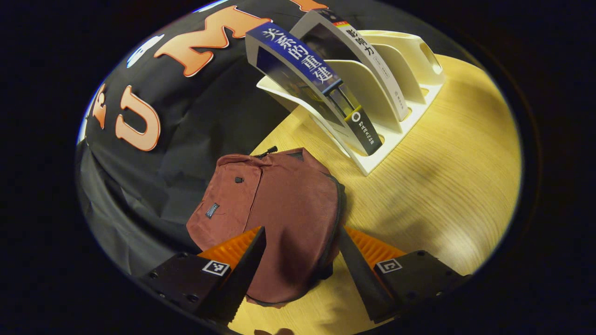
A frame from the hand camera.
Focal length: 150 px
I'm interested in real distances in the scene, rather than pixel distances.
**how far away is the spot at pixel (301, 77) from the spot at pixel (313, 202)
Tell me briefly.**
Straight line: 17.0 centimeters.

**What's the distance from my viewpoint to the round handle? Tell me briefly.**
I can't spot any round handle.

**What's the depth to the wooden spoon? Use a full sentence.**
I can't tell, because I don't see any wooden spoon.

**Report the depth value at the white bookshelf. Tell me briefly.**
Close to 19.5 centimeters.

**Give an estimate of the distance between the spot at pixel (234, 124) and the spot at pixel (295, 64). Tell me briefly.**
About 46.5 centimeters, straight-line.

